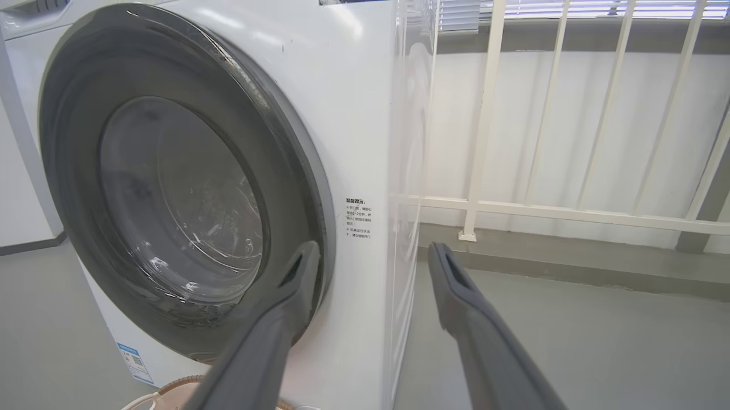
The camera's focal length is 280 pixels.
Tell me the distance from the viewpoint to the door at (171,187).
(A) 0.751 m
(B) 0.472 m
B
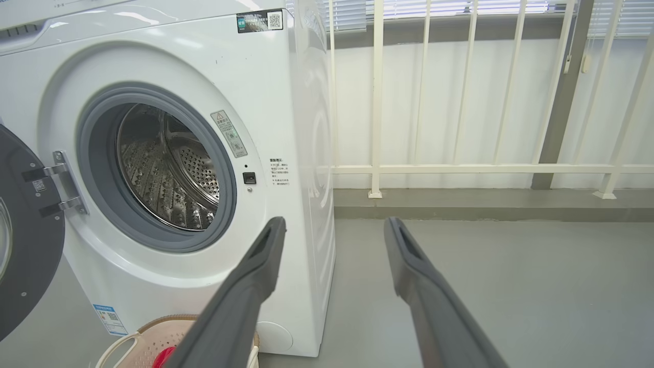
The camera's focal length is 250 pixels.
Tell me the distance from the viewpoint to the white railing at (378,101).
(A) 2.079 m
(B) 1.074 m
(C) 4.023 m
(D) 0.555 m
B
